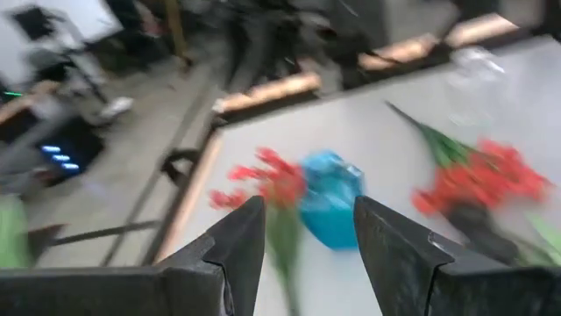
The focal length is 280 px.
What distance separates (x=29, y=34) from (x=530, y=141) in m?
4.240

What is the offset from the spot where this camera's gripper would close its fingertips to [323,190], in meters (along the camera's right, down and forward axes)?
(0.032, 0.012, 0.188)

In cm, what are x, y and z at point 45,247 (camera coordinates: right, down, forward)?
(-188.4, 68.1, 221.9)

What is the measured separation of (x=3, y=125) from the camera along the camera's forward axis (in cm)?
270.8

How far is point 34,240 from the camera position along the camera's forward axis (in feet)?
7.671

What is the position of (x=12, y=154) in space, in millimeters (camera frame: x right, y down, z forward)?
(-2537, -64, 2632)

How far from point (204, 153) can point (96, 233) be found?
196.7 cm

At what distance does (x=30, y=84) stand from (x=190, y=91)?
1.689 m

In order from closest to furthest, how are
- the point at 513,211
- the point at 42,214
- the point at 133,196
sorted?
the point at 513,211 → the point at 133,196 → the point at 42,214

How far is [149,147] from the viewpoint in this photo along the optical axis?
289.5 centimetres

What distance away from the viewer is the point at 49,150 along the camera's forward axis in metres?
2.750

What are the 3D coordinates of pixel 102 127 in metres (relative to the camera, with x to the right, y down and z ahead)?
(-2.369, -0.434, 3.696)

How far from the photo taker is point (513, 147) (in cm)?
37.9

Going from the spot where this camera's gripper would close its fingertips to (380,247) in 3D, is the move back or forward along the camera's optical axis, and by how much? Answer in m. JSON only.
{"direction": "back", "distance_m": 0.027}

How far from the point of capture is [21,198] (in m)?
2.977

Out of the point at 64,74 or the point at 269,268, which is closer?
the point at 269,268

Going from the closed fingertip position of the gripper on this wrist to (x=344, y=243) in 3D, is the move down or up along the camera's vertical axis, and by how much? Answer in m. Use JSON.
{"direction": "down", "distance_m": 0.080}

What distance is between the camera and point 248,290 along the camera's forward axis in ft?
0.259

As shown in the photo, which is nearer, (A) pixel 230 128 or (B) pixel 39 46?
(A) pixel 230 128

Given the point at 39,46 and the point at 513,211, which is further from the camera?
the point at 39,46

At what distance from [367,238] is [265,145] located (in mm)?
517

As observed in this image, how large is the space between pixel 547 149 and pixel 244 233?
0.453 metres

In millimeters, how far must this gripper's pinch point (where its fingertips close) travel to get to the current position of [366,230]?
25

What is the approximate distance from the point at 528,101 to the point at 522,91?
2.9cm

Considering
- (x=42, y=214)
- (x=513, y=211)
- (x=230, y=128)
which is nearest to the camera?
(x=513, y=211)

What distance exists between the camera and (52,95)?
310.3 centimetres

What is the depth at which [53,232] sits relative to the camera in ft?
7.687
